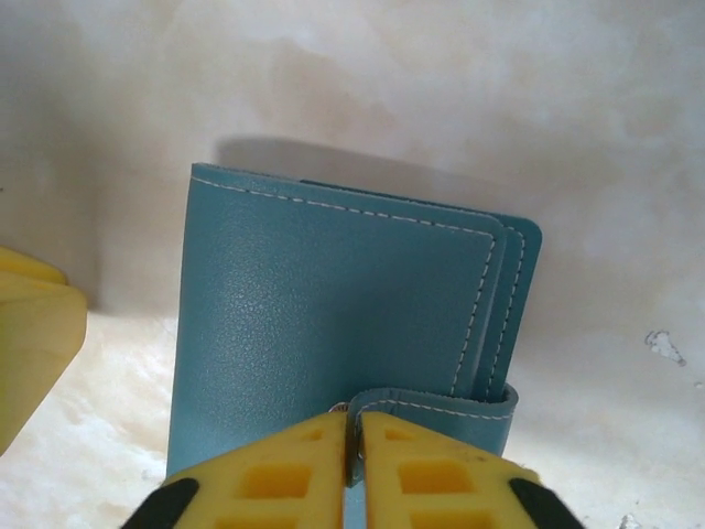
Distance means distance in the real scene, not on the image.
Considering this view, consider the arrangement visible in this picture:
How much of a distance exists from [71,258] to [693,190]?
0.157 metres

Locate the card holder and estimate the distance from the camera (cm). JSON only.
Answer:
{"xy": [331, 309], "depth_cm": 9.6}

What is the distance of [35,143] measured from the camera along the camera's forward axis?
0.110 meters

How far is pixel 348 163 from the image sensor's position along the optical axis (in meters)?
0.104

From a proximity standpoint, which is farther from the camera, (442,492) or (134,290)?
(134,290)

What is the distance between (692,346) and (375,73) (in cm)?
10.3

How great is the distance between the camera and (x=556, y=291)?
0.351 feet

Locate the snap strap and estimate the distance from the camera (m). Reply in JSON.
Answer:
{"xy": [441, 410], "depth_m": 0.098}

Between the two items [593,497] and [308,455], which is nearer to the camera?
[308,455]

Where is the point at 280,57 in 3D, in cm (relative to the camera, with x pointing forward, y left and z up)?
(10.0, 1.7, 4.9)

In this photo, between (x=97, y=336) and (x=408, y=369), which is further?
(x=97, y=336)

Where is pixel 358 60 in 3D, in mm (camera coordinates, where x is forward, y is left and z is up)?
(99, -1, 48)

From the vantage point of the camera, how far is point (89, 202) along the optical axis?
0.367ft

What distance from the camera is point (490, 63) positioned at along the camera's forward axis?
9.7 cm

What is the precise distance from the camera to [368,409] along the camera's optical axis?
0.096m

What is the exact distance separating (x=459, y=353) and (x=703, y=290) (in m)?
0.063

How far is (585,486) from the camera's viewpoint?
0.118 metres

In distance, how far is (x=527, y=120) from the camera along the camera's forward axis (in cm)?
9.9

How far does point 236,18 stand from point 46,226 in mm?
73
